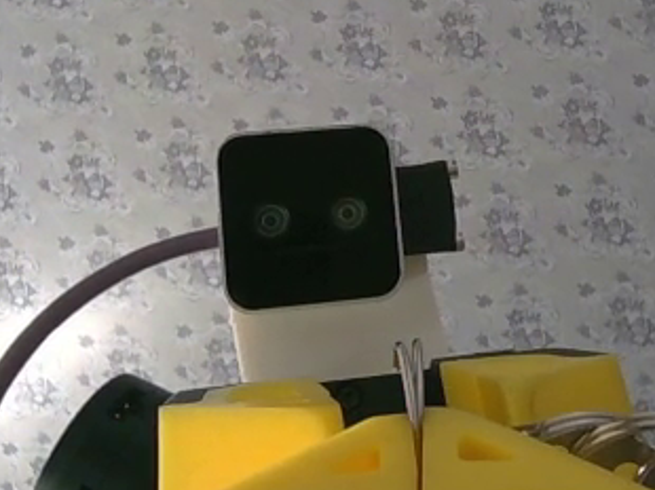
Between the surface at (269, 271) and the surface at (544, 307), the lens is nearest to the surface at (269, 271).
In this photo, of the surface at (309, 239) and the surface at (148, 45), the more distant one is the surface at (148, 45).
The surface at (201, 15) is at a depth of 28.5 inches.
